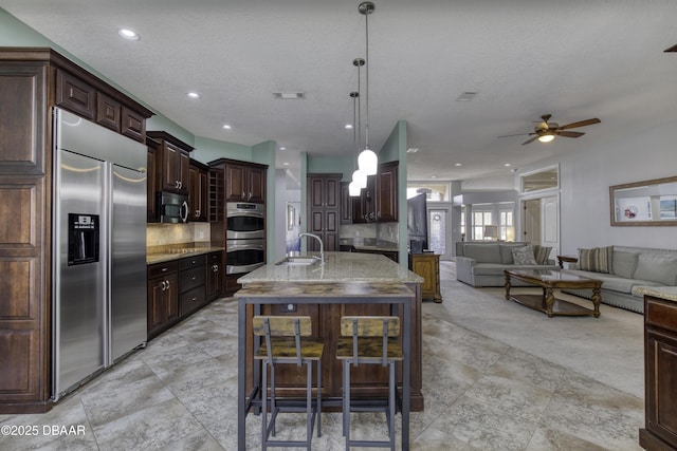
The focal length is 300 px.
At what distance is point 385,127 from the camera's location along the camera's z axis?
16.5 ft

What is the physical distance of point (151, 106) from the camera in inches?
163

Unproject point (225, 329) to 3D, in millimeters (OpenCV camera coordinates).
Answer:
(-1414, 1302, 3799)

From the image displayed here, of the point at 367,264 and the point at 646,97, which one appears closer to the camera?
the point at 367,264

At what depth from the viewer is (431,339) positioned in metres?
3.43

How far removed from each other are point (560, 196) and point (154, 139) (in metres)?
8.14

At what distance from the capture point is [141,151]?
3.00 metres

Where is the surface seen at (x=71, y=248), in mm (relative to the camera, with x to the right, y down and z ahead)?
(-1993, 174, 2258)

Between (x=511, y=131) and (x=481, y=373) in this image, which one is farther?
(x=511, y=131)

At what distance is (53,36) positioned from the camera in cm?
260

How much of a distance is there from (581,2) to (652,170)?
458 centimetres

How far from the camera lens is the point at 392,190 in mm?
4914

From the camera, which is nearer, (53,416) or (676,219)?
(53,416)

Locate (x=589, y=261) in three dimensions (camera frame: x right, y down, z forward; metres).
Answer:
(4.60, 0.66, 5.54)

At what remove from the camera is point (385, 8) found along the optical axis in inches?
87.7

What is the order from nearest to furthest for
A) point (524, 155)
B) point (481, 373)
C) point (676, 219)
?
point (481, 373), point (676, 219), point (524, 155)

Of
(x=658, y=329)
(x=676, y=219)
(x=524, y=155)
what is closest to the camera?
(x=658, y=329)

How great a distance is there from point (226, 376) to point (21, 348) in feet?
4.61

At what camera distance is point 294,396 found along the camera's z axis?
2084 millimetres

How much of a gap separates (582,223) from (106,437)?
26.7 feet

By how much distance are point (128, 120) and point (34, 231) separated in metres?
1.32

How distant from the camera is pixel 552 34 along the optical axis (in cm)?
251

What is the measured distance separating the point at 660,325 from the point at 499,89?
2933mm
